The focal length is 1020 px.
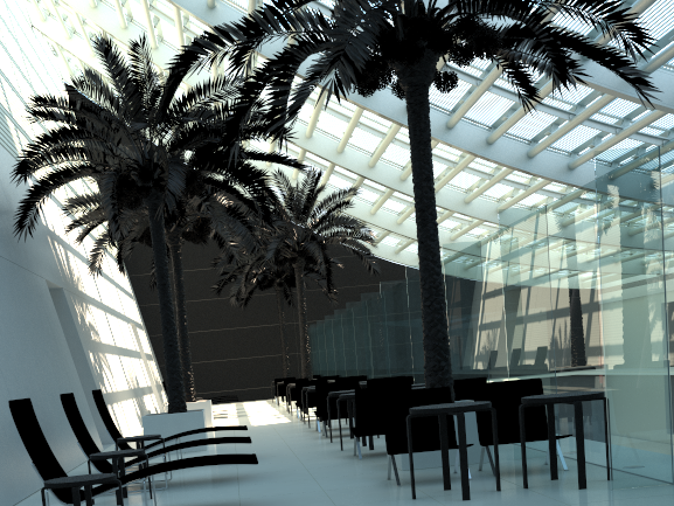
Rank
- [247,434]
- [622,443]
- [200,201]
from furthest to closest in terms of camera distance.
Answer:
1. [200,201]
2. [247,434]
3. [622,443]

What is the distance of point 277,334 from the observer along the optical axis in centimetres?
4165

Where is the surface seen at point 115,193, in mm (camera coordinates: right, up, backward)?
(-3254, 855, -15355)

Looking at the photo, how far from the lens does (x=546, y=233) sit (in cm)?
1124

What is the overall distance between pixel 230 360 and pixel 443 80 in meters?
30.1

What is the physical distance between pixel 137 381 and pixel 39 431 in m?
20.9

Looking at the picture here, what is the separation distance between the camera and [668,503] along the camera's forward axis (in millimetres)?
7281

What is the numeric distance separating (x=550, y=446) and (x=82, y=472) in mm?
7503

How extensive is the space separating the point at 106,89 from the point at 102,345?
9.43 meters

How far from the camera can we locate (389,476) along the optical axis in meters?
10.1

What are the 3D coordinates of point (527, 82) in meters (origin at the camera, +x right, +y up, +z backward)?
(2.31, 2.00, -13.50)

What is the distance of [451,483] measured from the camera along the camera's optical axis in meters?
9.41

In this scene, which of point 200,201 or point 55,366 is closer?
point 55,366

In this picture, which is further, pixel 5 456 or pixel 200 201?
pixel 200 201

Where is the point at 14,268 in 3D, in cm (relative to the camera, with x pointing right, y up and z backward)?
(-499, -21, -1588)

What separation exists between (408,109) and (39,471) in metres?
5.85

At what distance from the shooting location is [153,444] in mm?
13701

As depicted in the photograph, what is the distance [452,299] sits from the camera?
45.8 feet

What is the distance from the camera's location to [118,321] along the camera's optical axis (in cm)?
3018

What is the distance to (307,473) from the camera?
11.3m

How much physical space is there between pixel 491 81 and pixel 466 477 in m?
13.1

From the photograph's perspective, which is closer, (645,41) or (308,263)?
(645,41)

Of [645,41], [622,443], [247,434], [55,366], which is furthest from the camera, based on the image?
[247,434]
